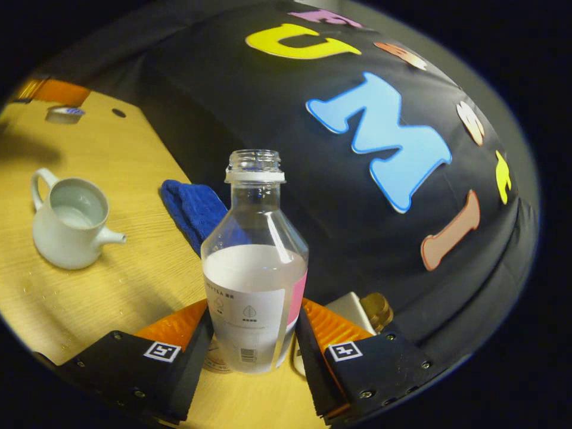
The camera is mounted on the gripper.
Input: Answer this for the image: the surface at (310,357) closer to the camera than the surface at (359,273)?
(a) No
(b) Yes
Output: (b) Yes
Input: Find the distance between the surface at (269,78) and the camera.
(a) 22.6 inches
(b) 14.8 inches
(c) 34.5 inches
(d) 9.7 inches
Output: (b) 14.8 inches
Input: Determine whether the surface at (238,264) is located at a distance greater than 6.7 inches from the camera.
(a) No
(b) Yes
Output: (a) No
